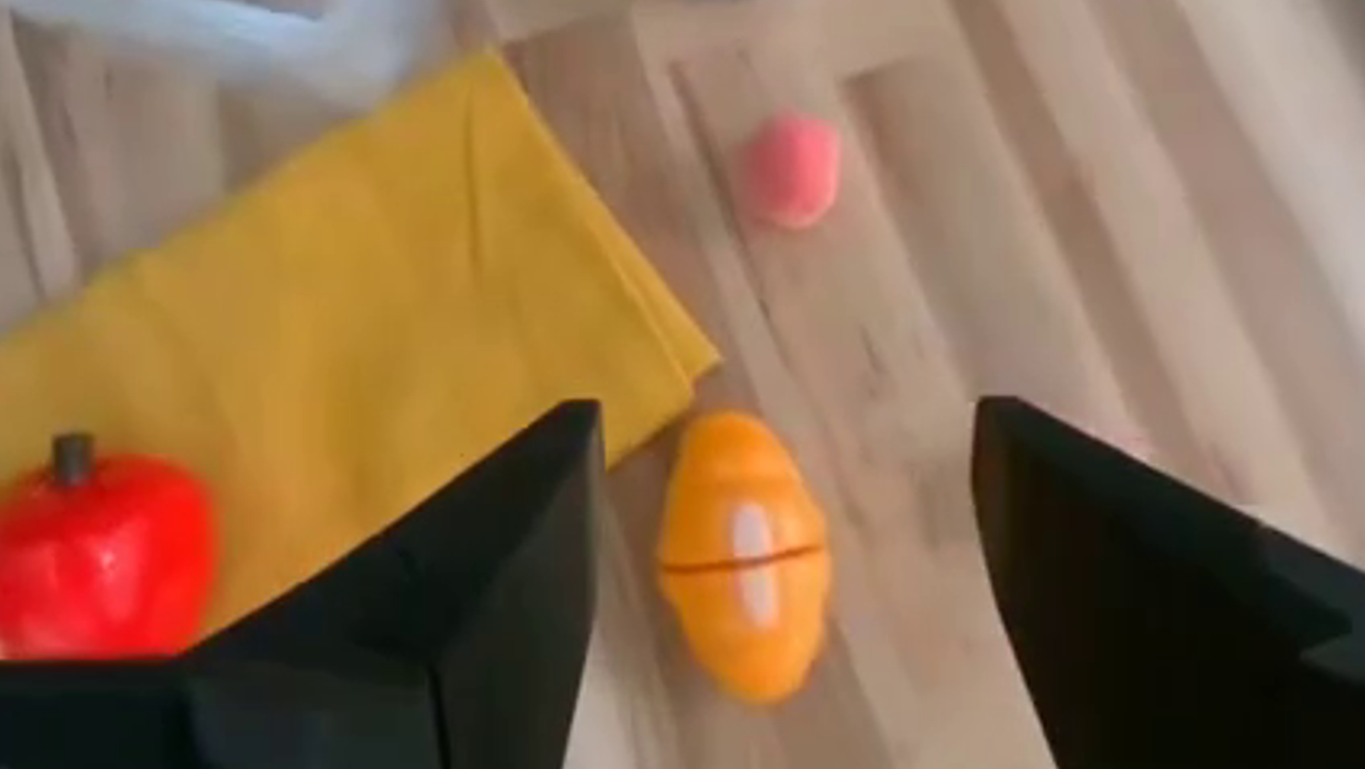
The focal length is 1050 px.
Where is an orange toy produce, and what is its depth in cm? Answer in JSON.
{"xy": [742, 522], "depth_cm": 26.0}
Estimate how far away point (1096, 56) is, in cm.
32.6
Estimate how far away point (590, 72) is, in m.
0.312
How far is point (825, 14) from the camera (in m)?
0.322
